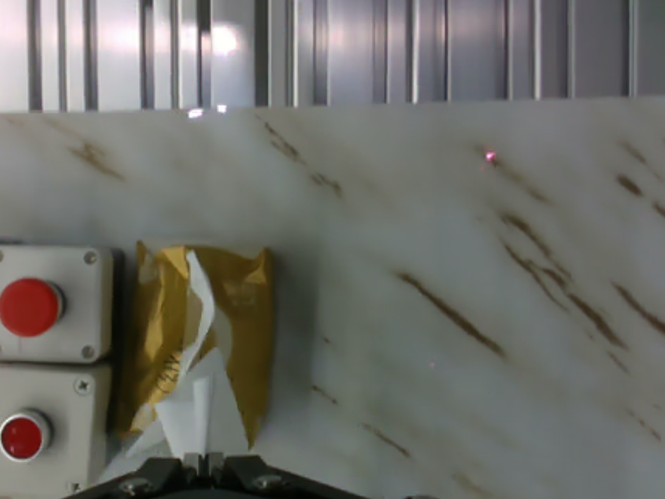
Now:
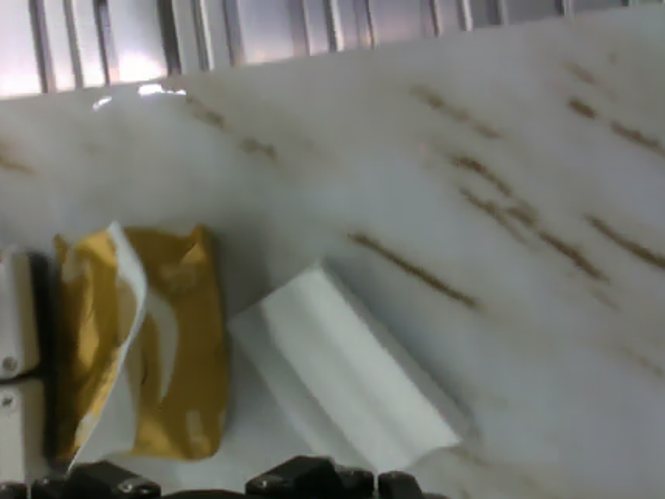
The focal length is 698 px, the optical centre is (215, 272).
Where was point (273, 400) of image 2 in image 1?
[307, 408]
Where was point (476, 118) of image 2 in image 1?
[529, 182]
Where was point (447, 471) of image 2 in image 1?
[449, 493]
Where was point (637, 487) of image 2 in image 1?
out of view
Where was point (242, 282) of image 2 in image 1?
[294, 301]
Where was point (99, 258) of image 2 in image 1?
[174, 267]
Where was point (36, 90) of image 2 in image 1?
[136, 105]
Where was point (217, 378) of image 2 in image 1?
[261, 386]
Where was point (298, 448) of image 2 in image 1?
[323, 453]
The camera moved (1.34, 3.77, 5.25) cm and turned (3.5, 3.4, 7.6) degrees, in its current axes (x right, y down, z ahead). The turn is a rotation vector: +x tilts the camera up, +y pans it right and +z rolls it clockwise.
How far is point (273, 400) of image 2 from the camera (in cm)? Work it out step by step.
In image 1: (307, 408)
Lens distortion: small
With the camera's turn undone = (307, 408) rotated by (-3.5, -3.4, -7.6) degrees = (286, 441)
Parallax in y = 441 − 400 = 41 px
Pixels from centre = 441 − 272 = 169 px
Depth = (focal length × move down − pixels from centre × move ahead) / parallax = (698 × 3.77 − 169 × 5.25) / 41 = (2631.46 − 887.25) / 41 = 1744.21 / 41 = 42.5 cm
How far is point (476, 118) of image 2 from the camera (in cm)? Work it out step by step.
In image 1: (529, 182)
Lens distortion: small
With the camera's turn undone = (529, 182) rotated by (-3.5, -3.4, -7.6) degrees = (467, 190)
Parallax in y = 190 − 118 = 72 px
Pixels from centre = 190 − 272 = -82 px
Depth = (focal length × move down − pixels from centre × move ahead) / parallax = (698 × 3.77 − (-82) × 5.25) / 72 = (2631.46 − (-430.5)) / 72 = 3061.96 / 72 = 42.5 cm
